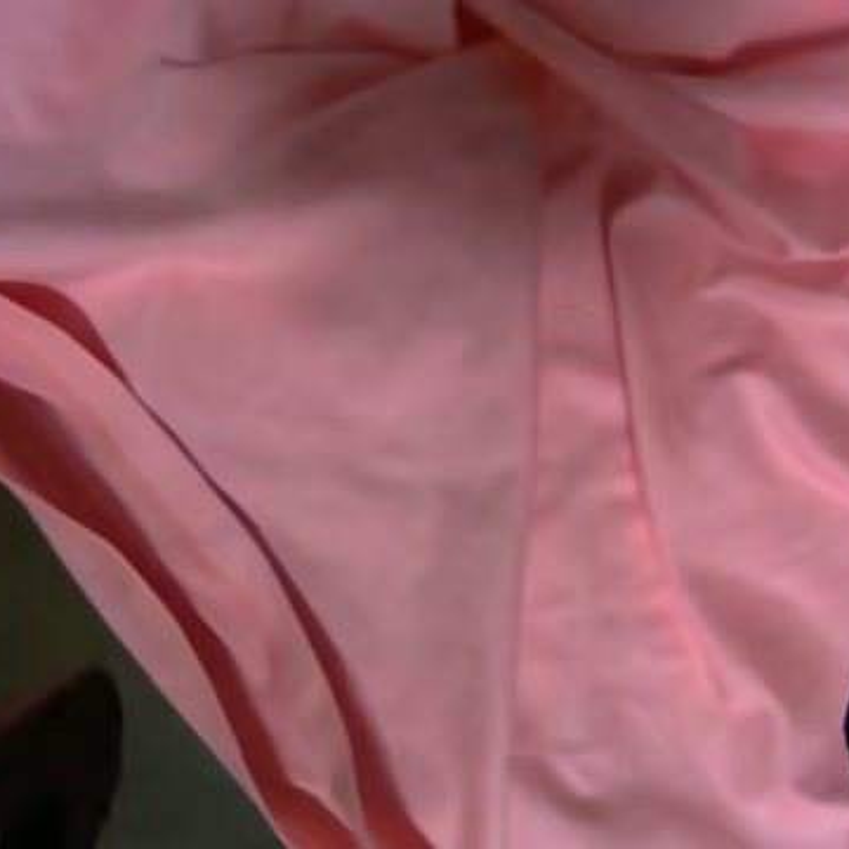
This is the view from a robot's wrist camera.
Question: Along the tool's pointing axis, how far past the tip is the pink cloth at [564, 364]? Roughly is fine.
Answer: Looks like 14 cm.

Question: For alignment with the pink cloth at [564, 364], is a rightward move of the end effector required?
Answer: yes

